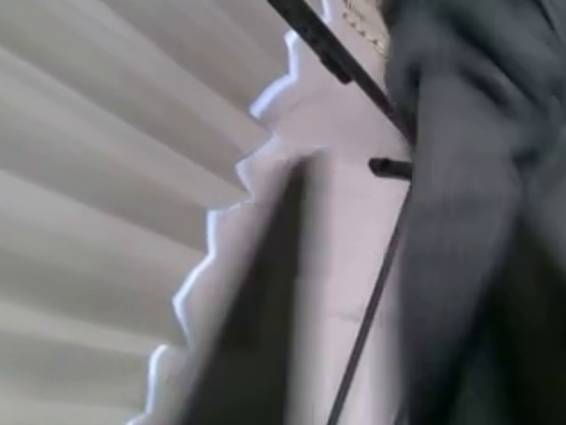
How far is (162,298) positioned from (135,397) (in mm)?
243

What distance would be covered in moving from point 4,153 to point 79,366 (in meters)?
0.51

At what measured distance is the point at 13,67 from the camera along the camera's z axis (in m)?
1.12

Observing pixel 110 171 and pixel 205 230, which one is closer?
pixel 110 171

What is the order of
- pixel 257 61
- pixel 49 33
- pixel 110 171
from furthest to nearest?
pixel 257 61 → pixel 110 171 → pixel 49 33

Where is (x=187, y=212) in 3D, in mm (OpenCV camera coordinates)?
(-237, -1, 1502)

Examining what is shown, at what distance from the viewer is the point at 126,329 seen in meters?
1.44

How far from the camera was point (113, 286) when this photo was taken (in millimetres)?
1396

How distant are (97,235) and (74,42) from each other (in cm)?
41.7

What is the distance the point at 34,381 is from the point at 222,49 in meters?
0.86

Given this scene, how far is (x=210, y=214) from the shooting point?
5.129 ft

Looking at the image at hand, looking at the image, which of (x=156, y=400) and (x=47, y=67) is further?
(x=156, y=400)

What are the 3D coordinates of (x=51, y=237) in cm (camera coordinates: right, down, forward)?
(-47.9, 5.1, 126.3)

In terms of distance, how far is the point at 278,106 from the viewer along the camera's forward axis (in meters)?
1.60

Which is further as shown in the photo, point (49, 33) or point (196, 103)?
point (196, 103)

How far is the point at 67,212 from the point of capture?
126.2 centimetres

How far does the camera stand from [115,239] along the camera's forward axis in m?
1.36

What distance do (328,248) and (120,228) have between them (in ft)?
1.55

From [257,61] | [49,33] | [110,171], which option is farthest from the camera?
[257,61]

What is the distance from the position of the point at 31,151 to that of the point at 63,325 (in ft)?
1.26

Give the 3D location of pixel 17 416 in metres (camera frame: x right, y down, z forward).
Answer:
(-0.550, 0.425, 1.283)

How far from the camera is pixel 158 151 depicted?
137.0 cm

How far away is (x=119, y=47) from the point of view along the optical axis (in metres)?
1.25
